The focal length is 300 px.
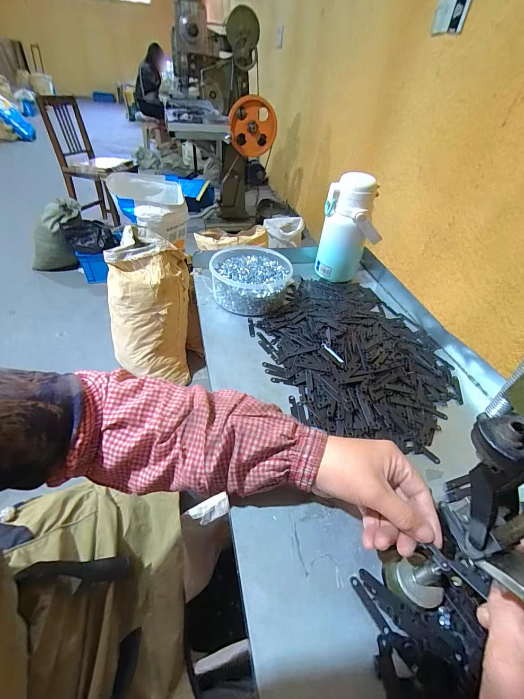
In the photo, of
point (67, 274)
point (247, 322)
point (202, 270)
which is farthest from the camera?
point (67, 274)

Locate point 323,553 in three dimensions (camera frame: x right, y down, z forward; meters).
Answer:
(0.058, 0.194, 0.288)

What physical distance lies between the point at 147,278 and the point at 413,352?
99.6 cm

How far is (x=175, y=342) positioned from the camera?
4.412 feet

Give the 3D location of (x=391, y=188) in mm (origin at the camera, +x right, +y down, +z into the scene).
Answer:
(736, -913, 1716)

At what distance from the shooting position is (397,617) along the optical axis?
0.833ft

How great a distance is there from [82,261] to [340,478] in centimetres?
219.7

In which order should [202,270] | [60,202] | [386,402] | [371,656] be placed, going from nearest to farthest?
[371,656]
[386,402]
[202,270]
[60,202]

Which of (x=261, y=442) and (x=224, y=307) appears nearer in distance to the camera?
(x=261, y=442)

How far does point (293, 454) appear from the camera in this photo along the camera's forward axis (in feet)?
0.91

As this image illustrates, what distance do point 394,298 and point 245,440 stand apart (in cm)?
50.0

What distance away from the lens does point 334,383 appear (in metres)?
0.42

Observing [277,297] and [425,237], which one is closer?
[277,297]

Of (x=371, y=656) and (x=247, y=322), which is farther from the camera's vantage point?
(x=247, y=322)

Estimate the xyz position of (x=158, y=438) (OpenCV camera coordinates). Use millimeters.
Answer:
(-96, 83, 280)

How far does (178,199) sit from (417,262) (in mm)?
1253

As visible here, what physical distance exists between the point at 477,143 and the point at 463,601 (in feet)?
5.17

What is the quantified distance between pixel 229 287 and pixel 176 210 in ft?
3.68

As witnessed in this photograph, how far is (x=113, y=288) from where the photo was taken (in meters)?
1.17

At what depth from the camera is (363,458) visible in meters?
0.27

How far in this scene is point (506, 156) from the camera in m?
1.09

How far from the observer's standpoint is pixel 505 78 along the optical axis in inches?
43.90

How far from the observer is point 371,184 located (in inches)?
21.17
